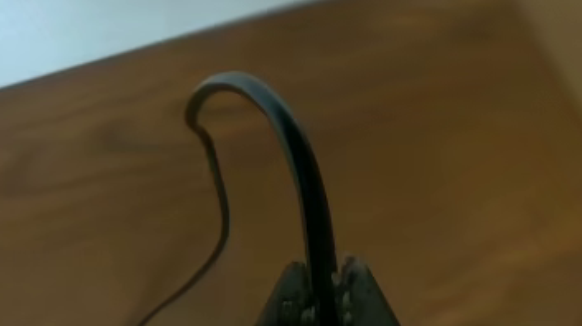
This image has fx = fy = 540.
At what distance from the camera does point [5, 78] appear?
19.4 in

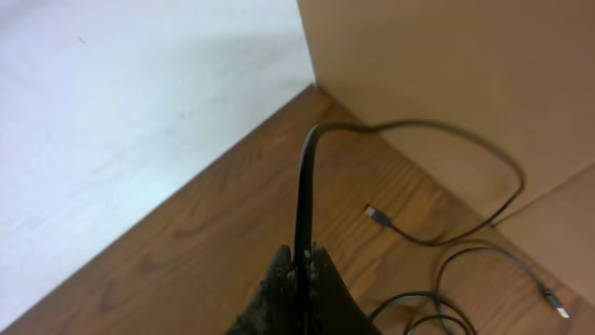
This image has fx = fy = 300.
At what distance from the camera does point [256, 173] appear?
22.3 in

